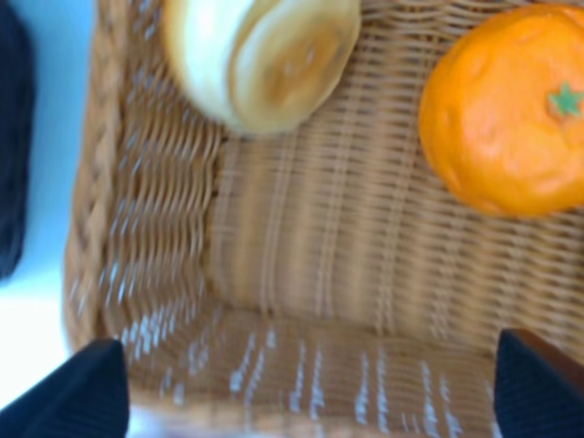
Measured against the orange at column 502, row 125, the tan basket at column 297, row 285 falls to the left in the image.
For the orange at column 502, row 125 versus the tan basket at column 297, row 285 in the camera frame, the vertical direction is up.
